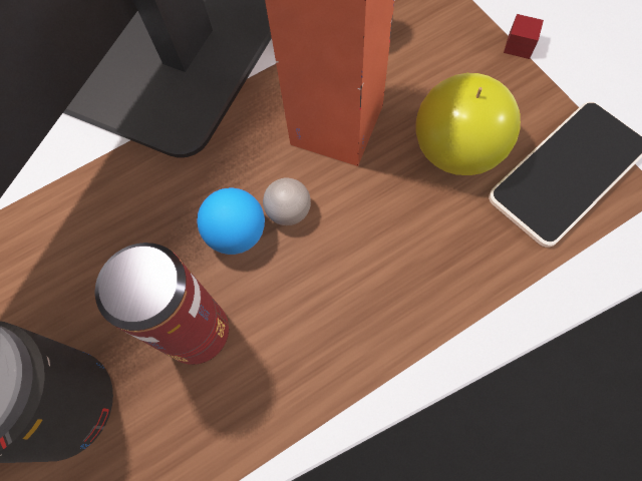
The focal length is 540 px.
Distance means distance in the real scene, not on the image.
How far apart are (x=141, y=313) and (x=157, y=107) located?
264 mm

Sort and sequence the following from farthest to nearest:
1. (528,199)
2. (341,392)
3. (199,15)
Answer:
(199,15), (528,199), (341,392)

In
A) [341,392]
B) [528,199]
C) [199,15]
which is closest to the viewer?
[341,392]

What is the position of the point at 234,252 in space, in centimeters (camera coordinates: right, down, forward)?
(-6.9, 0.9, 42.9)

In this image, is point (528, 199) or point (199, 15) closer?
point (528, 199)

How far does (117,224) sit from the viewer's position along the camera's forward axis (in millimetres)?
471

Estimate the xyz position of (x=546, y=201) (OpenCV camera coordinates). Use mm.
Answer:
(189, -32, 454)

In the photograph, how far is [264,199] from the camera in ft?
1.451

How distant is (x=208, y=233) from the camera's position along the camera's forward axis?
1.371 ft

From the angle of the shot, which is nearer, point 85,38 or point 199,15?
point 85,38

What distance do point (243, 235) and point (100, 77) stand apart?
237 millimetres

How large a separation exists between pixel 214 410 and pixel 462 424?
848 millimetres

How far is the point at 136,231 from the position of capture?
18.41 inches

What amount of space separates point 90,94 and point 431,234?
0.344 m

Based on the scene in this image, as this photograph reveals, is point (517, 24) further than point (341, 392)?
Yes

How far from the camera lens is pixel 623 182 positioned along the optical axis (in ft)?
1.530

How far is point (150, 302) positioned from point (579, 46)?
0.465 m

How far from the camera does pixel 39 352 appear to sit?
0.323m

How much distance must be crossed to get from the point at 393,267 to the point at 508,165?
140mm

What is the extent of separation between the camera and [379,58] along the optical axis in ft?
1.333

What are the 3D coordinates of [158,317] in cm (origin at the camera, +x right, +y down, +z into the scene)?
(-9.1, 4.3, 30.2)

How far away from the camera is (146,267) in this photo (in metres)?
0.312

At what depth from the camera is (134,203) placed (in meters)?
0.478
